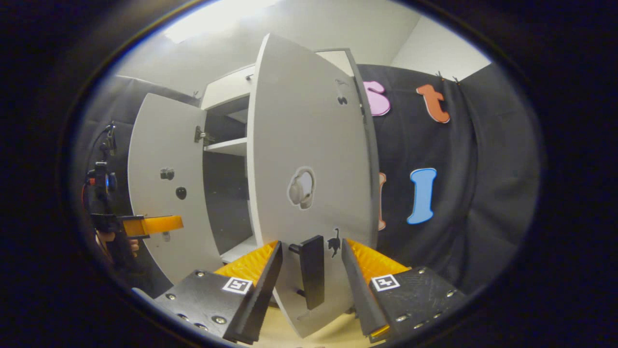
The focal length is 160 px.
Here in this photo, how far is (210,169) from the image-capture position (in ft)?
1.592

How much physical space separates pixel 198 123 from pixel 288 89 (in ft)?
1.452

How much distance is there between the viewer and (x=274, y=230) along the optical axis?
140 millimetres

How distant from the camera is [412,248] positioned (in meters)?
0.664

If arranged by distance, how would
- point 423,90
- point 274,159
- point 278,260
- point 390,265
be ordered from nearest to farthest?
point 390,265 → point 278,260 → point 274,159 → point 423,90

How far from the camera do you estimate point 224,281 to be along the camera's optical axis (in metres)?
0.061

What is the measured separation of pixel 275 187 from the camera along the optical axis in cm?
14.6

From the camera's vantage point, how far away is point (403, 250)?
0.680 metres

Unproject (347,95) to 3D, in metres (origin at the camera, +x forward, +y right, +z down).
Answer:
(0.275, 0.075, -0.189)

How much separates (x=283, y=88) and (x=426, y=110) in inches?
32.15

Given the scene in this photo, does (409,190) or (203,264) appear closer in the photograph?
(203,264)

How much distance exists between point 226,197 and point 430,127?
40.12 inches

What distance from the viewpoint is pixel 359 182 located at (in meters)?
0.277

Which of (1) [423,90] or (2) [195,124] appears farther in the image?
(1) [423,90]

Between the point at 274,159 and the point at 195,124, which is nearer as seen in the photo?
the point at 274,159

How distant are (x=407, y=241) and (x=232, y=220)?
884mm

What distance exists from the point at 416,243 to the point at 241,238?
2.993 feet

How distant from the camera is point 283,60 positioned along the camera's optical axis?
153mm

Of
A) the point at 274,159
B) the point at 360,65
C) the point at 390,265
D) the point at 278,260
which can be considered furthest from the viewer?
the point at 360,65

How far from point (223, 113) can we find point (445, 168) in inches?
40.93

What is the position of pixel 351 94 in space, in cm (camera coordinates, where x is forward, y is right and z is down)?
(29.0, 8.8, -20.5)

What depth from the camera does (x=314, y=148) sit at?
190 mm

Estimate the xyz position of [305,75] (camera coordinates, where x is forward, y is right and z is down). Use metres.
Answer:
(0.185, -0.007, -0.170)
